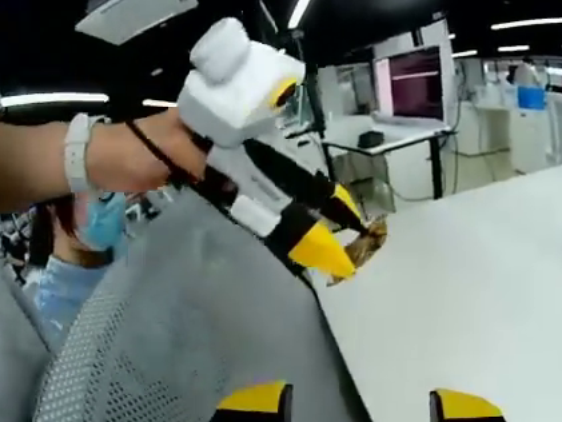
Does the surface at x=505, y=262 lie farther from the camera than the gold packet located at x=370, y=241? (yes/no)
yes
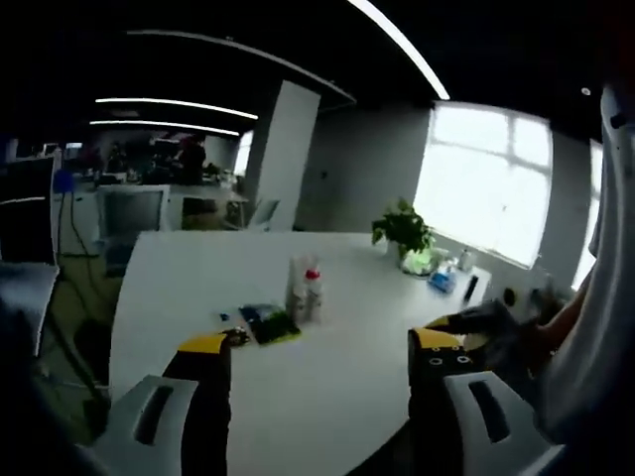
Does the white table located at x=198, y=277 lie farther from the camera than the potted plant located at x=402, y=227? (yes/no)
no
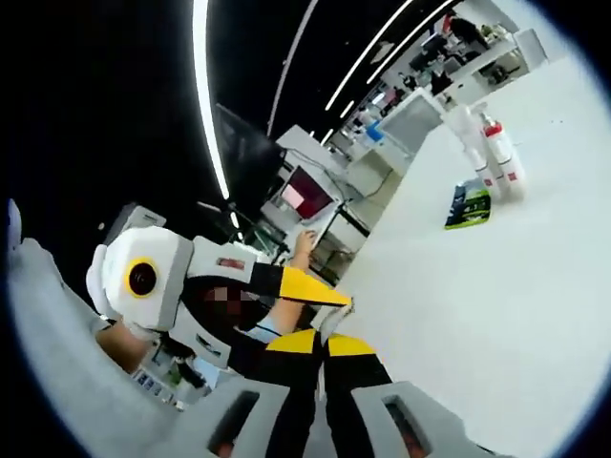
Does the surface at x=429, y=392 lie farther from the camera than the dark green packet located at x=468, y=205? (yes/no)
no
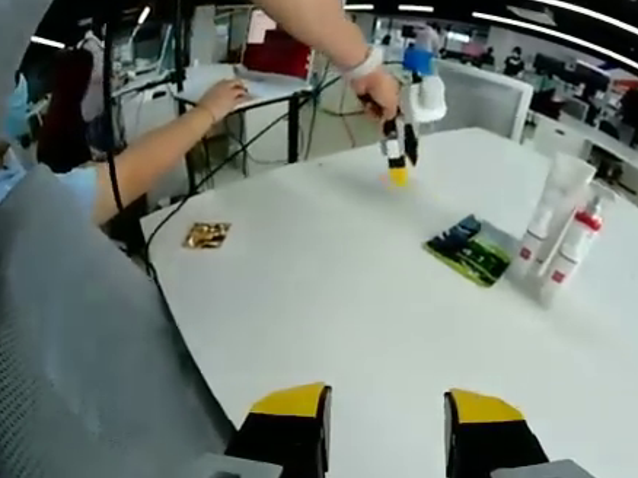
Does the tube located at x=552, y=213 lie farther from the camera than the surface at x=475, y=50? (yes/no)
no
